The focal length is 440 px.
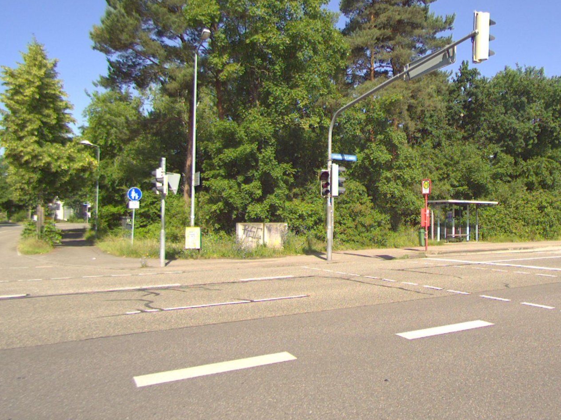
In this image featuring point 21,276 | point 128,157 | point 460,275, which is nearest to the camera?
point 460,275

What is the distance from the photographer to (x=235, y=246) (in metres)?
18.4

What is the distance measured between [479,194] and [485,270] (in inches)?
801

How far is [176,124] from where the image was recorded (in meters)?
36.6

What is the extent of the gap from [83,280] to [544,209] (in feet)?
92.0

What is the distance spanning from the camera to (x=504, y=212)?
2768cm

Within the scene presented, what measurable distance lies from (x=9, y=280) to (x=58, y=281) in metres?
1.39

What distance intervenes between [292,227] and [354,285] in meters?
11.1

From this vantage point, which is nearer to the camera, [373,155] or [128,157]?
[373,155]

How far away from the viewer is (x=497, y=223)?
27.5m

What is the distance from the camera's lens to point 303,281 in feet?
31.8

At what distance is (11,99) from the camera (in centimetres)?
2349

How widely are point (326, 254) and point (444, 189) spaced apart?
17.9 meters

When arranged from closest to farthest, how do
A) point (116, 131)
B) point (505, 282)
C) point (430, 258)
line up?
point (505, 282) < point (430, 258) < point (116, 131)

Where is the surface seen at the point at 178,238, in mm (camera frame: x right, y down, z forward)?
(-5188, 1406, 22971)

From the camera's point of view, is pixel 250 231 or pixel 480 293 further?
pixel 250 231

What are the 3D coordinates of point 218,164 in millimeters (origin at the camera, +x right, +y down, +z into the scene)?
(-3102, -2229, 22505)

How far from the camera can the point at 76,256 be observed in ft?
58.3

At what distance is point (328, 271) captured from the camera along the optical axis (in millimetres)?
11806

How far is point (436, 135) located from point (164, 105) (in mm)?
22145

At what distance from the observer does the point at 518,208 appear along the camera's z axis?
2792 centimetres

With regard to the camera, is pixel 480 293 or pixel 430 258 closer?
pixel 480 293

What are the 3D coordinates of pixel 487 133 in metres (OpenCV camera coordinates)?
(17.05, -6.05, 34.82)
